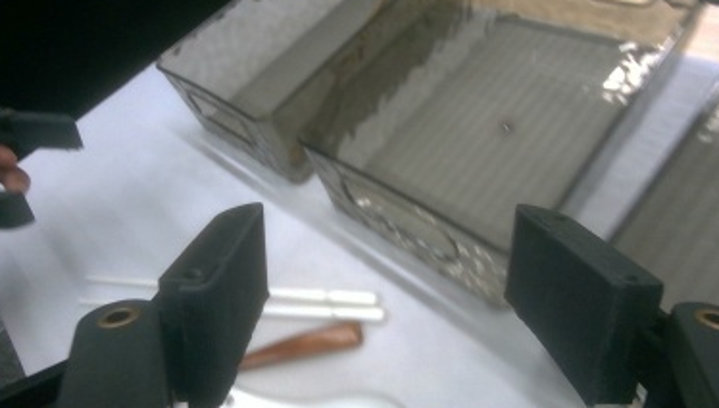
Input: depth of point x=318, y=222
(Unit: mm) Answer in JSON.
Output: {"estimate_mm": 316}
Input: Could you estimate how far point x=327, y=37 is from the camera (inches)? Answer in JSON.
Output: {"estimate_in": 17.5}
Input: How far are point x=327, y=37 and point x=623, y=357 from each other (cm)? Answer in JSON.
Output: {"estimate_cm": 43.3}
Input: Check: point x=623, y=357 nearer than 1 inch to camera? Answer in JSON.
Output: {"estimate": false}
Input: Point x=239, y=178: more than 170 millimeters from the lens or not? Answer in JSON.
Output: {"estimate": true}
